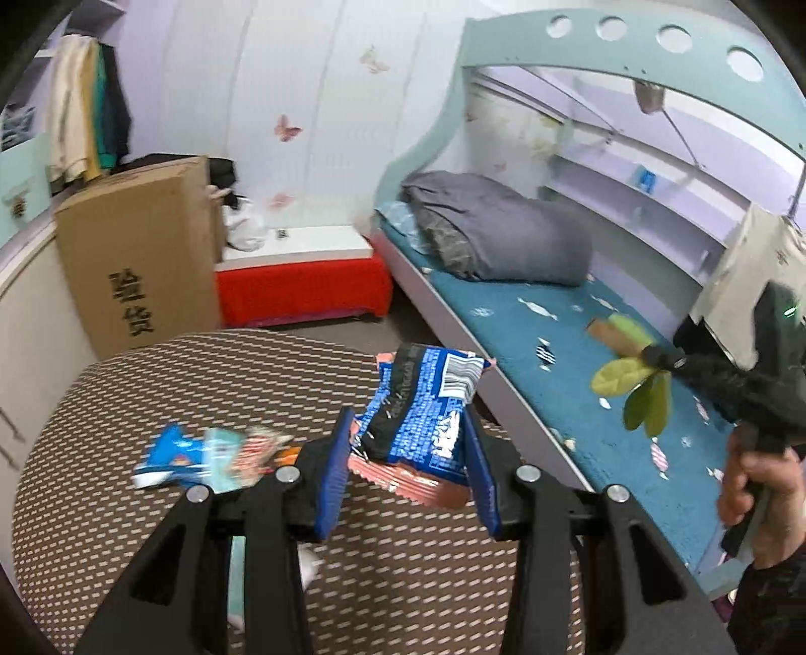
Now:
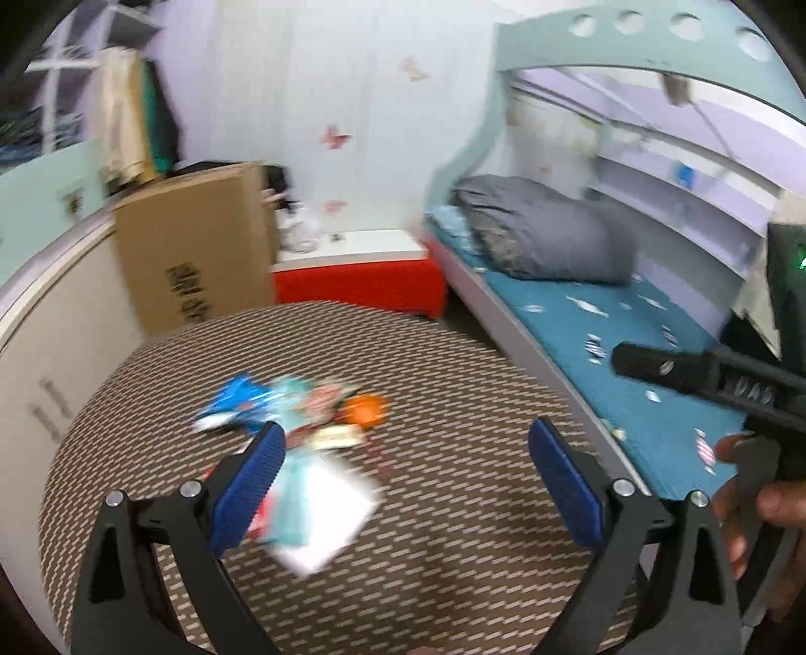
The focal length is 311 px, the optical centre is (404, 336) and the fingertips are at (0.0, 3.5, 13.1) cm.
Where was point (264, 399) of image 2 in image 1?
[198, 453]
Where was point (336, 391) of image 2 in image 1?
[270, 444]
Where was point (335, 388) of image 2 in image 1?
[268, 440]
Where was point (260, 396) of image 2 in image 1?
[194, 449]
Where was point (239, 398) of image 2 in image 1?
[173, 451]
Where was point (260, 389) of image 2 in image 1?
[193, 443]
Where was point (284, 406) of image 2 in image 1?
[218, 464]
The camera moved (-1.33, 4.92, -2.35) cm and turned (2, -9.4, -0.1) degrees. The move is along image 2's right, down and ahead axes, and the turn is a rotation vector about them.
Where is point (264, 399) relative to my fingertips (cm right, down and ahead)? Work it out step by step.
Same point in image 1: (198, 453)
Lens distortion: too large to triangulate
Depth by eye ≈ 24.9 cm
Right of the camera ≈ -12.3 cm
Down from the camera ≈ 5.5 cm
Offset = (right, down, depth) - fingertips = (-12.3, 5.5, 24.9) - (0.0, 3.5, 13.1) = (-12.3, 2.0, 11.8) cm
Between the fingers? no
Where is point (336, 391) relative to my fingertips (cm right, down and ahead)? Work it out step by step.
Same point in image 1: (270, 444)
Lens distortion: too large to triangulate
Depth by eye ≈ 26.8 cm
Right of the camera ≈ -6.1 cm
Down from the camera ≈ 4.9 cm
Offset = (right, down, depth) - fingertips = (-6.1, 4.9, 26.8) - (0.0, 3.5, 13.1) = (-6.1, 1.4, 13.7) cm
Between the fingers? no
